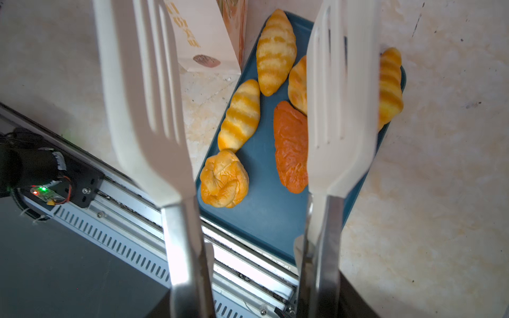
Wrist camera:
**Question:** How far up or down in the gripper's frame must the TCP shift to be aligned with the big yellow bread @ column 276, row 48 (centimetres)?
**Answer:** Up: 10.2 centimetres

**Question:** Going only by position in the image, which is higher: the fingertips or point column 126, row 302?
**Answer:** The fingertips

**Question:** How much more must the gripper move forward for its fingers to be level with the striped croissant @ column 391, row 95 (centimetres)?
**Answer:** 21.4 centimetres

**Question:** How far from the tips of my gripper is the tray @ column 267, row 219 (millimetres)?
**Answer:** 240 millimetres

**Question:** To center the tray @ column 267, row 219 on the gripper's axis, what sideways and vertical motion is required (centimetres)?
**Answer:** Right: 2.1 centimetres, down: 15.7 centimetres

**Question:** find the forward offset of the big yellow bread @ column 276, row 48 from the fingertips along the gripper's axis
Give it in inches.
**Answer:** 10.3 inches

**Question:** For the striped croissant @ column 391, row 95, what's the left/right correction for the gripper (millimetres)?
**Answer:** Right: 204 millimetres

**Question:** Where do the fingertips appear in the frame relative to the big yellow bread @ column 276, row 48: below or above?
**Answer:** Below

